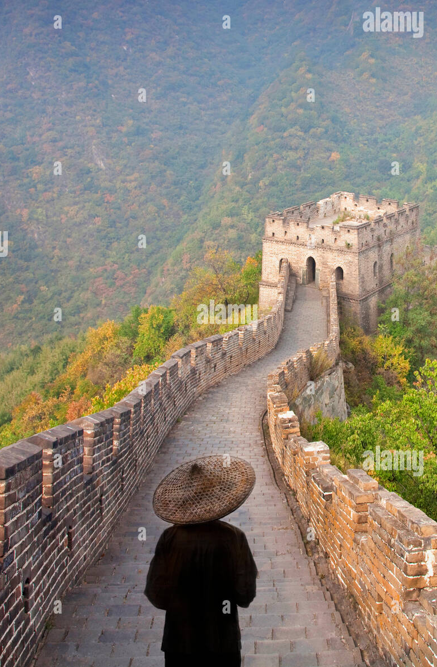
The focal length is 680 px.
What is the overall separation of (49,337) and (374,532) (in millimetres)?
48345

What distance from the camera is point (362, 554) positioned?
4693 mm

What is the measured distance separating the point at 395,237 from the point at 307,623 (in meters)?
24.9

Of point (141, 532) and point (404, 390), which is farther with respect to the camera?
point (404, 390)

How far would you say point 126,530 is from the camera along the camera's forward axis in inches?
254

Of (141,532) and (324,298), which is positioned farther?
(324,298)

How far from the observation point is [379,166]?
66.6 metres

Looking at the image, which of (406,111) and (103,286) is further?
(406,111)

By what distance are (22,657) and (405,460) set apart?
659 centimetres

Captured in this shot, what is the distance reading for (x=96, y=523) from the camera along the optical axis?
576 centimetres

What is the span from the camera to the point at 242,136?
72.4m

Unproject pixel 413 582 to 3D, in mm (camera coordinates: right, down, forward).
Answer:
(1127, 1441, 3895)

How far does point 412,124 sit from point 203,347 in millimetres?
68935

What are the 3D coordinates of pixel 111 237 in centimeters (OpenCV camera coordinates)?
(-1029, -924, 6518)

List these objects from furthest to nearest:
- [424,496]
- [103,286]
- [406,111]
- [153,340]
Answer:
[406,111]
[103,286]
[153,340]
[424,496]

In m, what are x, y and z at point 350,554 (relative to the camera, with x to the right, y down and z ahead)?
(0.97, 1.63, 4.95)

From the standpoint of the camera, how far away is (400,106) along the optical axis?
7799 centimetres

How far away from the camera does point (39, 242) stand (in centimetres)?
6316

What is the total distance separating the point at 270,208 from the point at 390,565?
5203 cm

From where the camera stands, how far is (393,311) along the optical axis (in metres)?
25.8

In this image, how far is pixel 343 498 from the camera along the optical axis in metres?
5.05

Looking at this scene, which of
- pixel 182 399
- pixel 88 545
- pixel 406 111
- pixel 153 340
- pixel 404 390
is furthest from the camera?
pixel 406 111

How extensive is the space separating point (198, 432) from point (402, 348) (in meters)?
15.9
